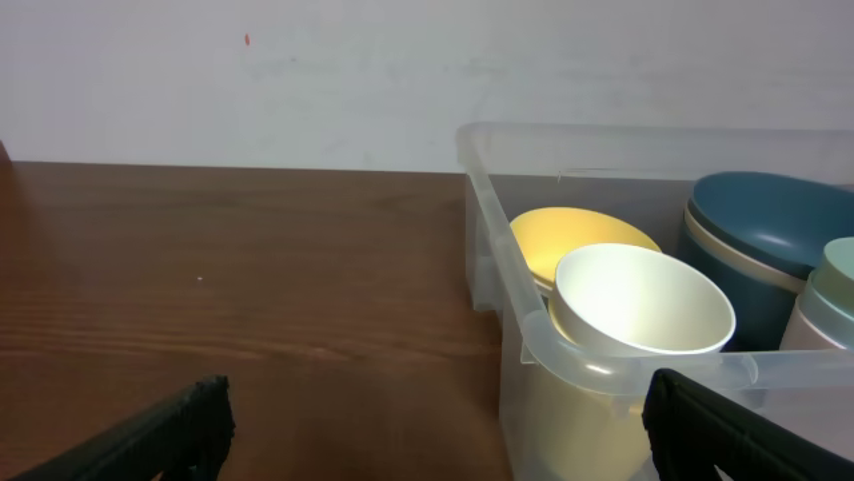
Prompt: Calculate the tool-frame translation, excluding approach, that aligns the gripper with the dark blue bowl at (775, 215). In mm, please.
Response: right 313, down 77

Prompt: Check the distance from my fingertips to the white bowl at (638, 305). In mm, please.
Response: 158

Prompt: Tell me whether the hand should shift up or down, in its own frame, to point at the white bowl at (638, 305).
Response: down

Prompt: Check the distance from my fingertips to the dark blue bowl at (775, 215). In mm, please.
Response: 432

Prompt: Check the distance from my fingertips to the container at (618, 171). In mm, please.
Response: 363

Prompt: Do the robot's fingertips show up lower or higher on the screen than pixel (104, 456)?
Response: higher

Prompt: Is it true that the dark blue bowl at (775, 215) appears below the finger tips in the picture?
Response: no

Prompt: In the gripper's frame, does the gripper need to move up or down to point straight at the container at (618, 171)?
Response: down

